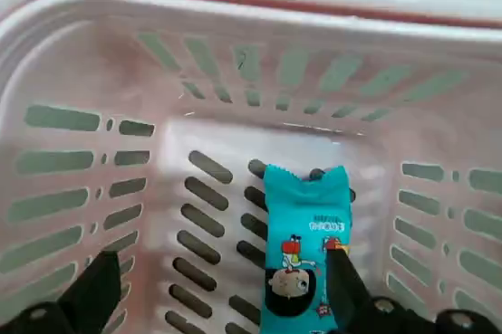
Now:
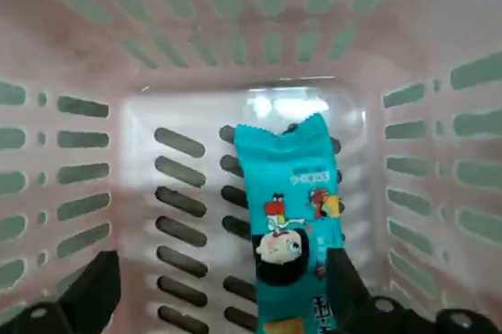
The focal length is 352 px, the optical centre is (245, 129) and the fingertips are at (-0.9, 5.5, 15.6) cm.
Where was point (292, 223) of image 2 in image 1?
[304, 264]
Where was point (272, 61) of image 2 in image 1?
[310, 113]
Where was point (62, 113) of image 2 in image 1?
[120, 135]
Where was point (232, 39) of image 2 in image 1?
[281, 96]
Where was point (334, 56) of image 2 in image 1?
[366, 120]
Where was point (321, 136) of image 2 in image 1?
[342, 188]
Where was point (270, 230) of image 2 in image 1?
[284, 266]
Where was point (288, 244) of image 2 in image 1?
[297, 282]
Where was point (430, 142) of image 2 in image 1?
[441, 222]
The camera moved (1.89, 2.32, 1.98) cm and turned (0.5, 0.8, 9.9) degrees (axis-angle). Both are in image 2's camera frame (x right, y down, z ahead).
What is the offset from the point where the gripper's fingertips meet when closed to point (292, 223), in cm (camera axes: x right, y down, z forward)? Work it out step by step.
In image 1: (304, 264)
Lens distortion: small
Without the rotation = (304, 264) rotated by (-0.5, -0.8, -9.9) degrees = (322, 255)
Shift in y = 255 - 223 = 32 px
Pixels from centre = 255 - 129 = 126 px
Depth = (focal length * move down - pixels from centre * move ahead) / shift = (352 * 2.32 - 126 * 1.98) / 32 = (816.64 - 249.48) / 32 = 567.16 / 32 = 17.7 cm
Right of the camera = (x - centre x) * depth / focal length = (292 - 245) * 17.7 / 352 = 2.4 cm
Down from the camera = (y - centre y) * depth / focal length = (223 - 129) * 17.7 / 352 = 4.7 cm
Offset = (right, down, depth) - fingertips = (2.4, 4.7, 17.7) - (-0.9, 5.5, 15.6) = (3.3, -0.8, 2.1) cm
Is that point where the fingertips would close? no
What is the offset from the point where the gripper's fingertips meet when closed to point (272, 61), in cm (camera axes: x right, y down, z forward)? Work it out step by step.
In image 1: (310, 113)
Lens distortion: small
Without the rotation = (310, 113) rotated by (-0.5, -0.8, -9.9) degrees = (301, 106)
Shift in y = 106 - 61 = 45 px
Pixels from centre = 106 - 129 = -23 px
Depth = (focal length * move down - pixels from centre * move ahead) / shift = (352 * 2.32 - (-23) * 1.98) / 45 = (816.64 - (-45.54)) / 45 = 862.18 / 45 = 19.2 cm
Right of the camera = (x - centre x) * depth / focal length = (272 - 245) * 19.2 / 352 = 1.5 cm
Down from the camera = (y - centre y) * depth / focal length = (61 - 129) * 19.2 / 352 = -3.7 cm
Offset = (right, down, depth) - fingertips = (1.5, -3.7, 19.2) - (-0.9, 5.5, 15.6) = (2.4, -9.2, 3.6) cm
Is that point where the fingertips would close? no
